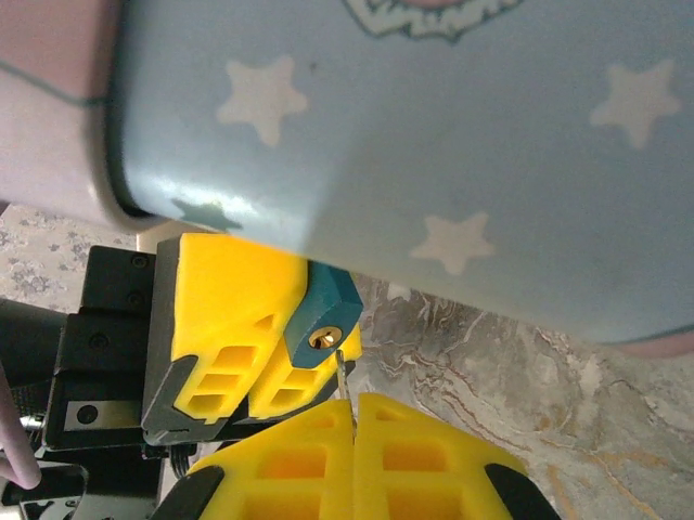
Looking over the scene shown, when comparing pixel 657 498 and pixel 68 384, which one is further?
pixel 68 384

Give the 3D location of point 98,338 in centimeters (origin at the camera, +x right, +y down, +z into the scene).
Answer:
(-7.7, 2.4, 13.0)

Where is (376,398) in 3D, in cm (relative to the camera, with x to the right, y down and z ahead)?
(0.6, 2.9, 8.9)

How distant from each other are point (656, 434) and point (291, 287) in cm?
8.5

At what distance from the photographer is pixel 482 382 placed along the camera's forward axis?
0.461 ft

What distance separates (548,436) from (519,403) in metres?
0.013

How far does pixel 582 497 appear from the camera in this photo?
101mm

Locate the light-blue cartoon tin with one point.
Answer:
(434, 141)

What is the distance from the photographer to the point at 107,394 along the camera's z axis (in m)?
0.126

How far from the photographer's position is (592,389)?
0.105 metres

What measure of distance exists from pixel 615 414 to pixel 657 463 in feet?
0.040

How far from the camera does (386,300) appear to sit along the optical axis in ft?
0.696

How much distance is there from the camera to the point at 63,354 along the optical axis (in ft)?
0.407

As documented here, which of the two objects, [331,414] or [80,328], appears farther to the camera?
[80,328]

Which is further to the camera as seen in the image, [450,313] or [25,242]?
[25,242]

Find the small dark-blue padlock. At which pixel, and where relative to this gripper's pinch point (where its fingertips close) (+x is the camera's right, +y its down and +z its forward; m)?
(321, 312), offset (-0.007, -0.024, -0.004)

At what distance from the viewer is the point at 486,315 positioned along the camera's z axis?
145 millimetres

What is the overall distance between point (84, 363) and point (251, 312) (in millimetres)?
70

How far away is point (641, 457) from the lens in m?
0.092
